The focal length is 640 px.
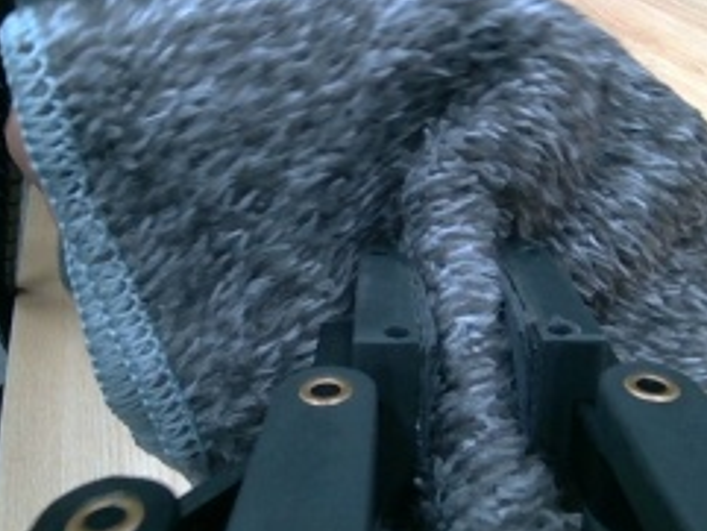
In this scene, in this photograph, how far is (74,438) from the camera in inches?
9.25

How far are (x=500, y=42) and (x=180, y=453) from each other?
2.89 inches

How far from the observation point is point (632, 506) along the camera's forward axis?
6.1cm

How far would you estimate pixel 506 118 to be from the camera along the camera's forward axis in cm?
9.1

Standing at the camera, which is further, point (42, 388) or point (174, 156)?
point (42, 388)

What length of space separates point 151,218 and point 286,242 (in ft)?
0.059

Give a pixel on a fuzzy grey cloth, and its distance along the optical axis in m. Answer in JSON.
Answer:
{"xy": [391, 183], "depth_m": 0.092}

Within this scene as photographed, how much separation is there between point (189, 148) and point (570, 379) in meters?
0.056

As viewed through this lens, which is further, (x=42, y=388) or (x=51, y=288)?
(x=51, y=288)

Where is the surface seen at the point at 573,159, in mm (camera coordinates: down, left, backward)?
(-16, -34, -95)

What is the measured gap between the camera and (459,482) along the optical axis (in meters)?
0.079

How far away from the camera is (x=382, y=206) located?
9.3 centimetres

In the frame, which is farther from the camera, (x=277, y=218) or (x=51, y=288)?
(x=51, y=288)

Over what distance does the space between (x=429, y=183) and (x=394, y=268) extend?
0.52 inches

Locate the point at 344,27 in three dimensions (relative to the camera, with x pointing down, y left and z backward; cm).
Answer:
(-3.2, 0.1, -8.5)

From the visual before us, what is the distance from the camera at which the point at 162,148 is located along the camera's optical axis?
82mm

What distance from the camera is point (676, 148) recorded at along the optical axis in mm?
101

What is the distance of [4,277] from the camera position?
28.3 centimetres
